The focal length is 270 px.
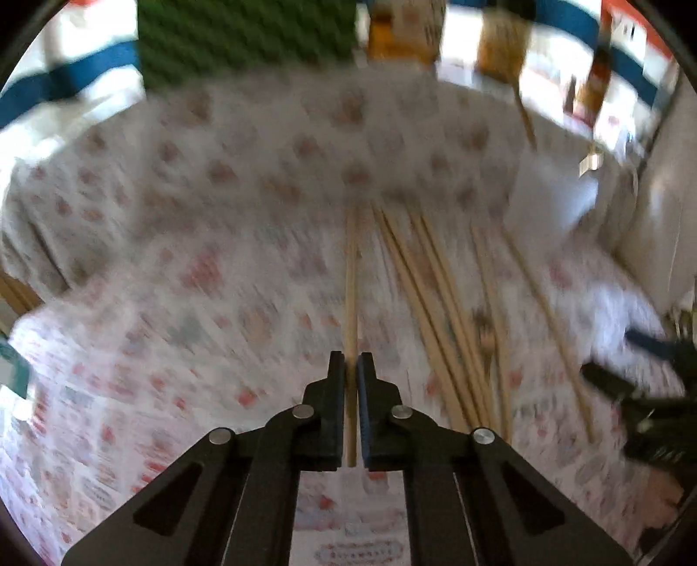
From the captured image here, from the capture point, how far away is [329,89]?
0.560ft

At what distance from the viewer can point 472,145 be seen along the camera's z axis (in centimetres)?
22.2

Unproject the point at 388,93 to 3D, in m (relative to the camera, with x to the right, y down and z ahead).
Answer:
(0.035, -0.167, 0.179)

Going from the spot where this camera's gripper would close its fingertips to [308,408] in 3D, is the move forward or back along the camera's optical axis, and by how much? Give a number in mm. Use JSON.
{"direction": "back", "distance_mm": 55}

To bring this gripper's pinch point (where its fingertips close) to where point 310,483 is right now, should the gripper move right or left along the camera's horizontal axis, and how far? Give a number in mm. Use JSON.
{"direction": "left", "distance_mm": 18}

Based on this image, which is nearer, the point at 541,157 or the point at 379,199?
the point at 541,157

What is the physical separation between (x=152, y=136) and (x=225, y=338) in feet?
0.650

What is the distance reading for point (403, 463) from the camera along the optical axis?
6.3 cm

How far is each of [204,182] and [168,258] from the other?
0.265ft

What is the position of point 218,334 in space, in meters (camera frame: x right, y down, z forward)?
(-0.086, 0.029, 0.163)

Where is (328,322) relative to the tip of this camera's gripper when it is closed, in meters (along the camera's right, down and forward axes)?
(-0.012, -0.014, 0.045)

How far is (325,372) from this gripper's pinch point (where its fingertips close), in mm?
29

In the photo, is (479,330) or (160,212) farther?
(160,212)

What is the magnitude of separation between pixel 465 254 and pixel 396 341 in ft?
0.389

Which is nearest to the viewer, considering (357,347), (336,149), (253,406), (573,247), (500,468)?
(500,468)

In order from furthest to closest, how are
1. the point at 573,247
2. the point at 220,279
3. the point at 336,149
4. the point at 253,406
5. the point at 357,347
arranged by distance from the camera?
the point at 573,247, the point at 336,149, the point at 220,279, the point at 357,347, the point at 253,406

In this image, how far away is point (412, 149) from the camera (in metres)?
0.225

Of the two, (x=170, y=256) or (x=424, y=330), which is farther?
(x=170, y=256)

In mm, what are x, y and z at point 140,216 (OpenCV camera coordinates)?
(-229, -82, 223)

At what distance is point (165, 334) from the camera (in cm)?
15.8

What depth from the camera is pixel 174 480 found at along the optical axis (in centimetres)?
4.2

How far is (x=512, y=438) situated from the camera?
126 mm

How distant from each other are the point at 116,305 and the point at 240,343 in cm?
13.9

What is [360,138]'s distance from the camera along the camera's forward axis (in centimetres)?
21.1

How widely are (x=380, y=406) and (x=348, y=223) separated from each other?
193mm

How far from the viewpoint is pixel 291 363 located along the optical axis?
15.5 cm

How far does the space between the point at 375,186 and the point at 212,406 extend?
238 mm
